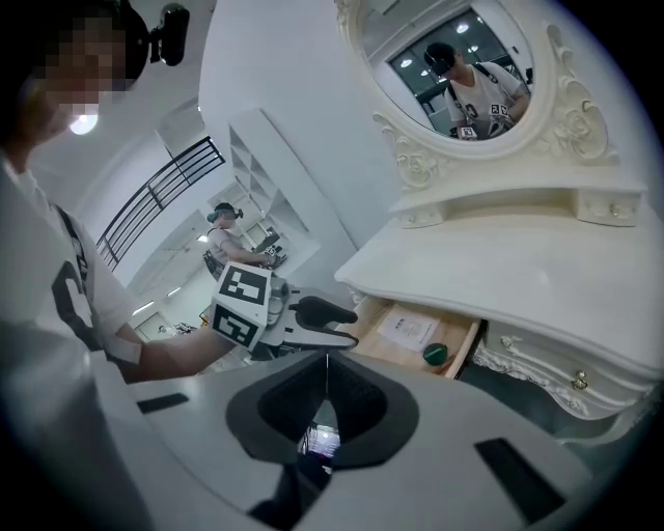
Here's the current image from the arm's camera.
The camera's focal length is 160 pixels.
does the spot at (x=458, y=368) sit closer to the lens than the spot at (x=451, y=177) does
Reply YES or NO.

YES.

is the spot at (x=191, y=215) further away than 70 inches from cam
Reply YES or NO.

YES.

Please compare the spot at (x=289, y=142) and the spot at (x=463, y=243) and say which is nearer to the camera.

The spot at (x=463, y=243).

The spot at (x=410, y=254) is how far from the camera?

16 inches.

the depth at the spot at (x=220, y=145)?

81 inches.

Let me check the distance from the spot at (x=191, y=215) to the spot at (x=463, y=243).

145 inches.

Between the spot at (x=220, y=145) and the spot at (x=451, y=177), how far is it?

139 inches.

